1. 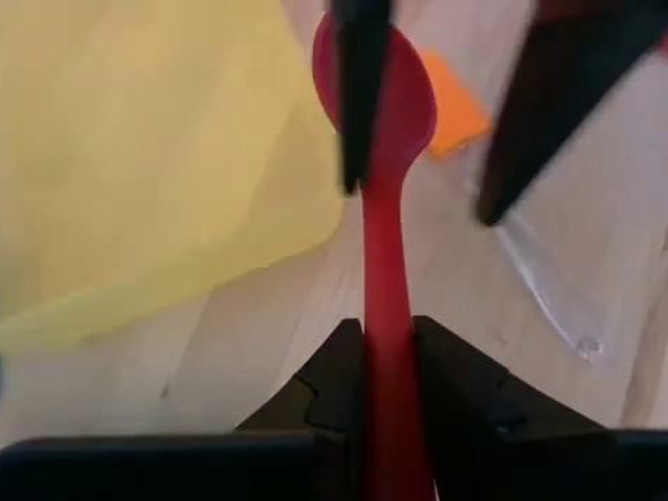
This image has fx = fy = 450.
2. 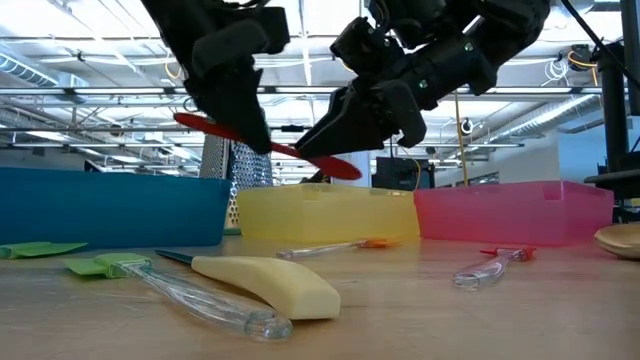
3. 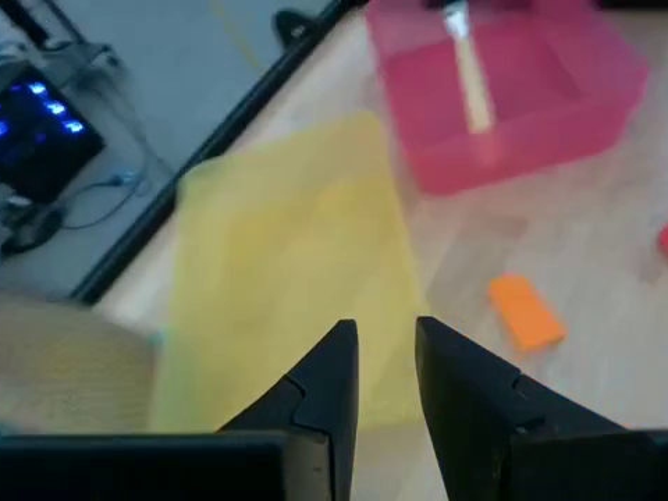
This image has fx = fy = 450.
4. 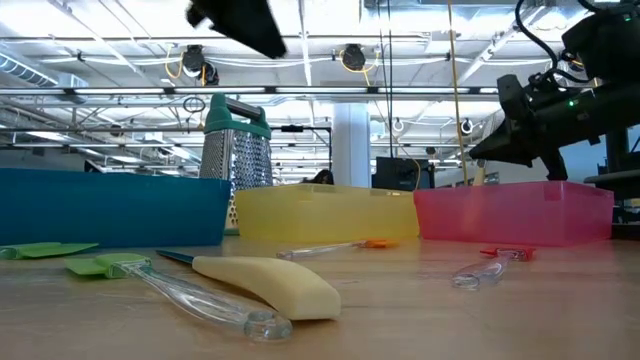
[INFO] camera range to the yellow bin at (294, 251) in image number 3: 41.5 cm
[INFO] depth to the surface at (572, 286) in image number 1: 19.1 cm
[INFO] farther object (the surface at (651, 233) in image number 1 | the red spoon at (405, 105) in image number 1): the surface at (651, 233) in image number 1
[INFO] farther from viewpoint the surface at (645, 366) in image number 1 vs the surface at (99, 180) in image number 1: the surface at (99, 180) in image number 1
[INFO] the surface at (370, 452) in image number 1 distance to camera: 7.7 cm
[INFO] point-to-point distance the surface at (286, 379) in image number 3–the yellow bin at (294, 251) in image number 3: 34.2 cm
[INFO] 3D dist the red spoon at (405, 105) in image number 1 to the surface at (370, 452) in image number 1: 9.0 cm
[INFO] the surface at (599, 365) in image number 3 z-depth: 27.9 cm
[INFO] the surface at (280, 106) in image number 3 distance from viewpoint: 55.3 cm
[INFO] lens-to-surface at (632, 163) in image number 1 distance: 20.1 cm
